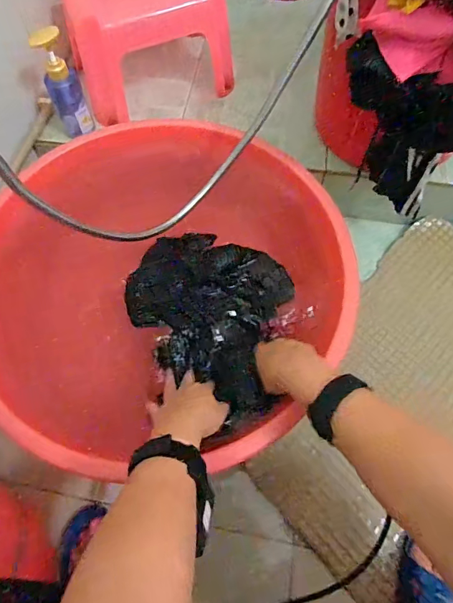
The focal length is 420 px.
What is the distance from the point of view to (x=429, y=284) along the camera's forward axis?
84.1 centimetres

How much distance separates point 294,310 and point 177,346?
181mm

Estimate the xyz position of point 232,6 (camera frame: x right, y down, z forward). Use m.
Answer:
(0.016, -0.759, 0.989)

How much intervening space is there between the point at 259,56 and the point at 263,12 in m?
0.170

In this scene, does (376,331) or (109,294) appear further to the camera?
(376,331)

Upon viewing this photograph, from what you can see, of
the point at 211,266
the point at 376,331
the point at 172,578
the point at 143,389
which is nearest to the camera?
the point at 172,578

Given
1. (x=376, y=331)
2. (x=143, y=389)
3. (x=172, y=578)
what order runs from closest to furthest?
(x=172, y=578), (x=143, y=389), (x=376, y=331)

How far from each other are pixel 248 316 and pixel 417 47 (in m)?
0.399

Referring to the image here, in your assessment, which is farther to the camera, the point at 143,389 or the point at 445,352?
the point at 445,352

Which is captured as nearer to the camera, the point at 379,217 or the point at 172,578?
the point at 172,578

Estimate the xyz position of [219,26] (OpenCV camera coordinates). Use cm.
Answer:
(-1.2, -50.8, 71.3)

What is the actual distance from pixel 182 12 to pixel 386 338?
70.4 centimetres

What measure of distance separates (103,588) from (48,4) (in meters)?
0.945

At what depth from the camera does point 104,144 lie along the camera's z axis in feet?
2.340

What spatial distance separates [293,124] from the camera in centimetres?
79.6

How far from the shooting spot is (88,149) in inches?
27.71

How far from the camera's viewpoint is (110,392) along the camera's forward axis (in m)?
0.577

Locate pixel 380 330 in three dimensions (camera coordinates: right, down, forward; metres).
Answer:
(0.287, 0.049, 0.814)

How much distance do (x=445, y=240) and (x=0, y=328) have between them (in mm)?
809

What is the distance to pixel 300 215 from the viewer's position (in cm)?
66.5

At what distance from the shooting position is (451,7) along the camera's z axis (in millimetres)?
384

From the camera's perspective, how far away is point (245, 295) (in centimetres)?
65.1

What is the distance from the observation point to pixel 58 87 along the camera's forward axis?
696 millimetres
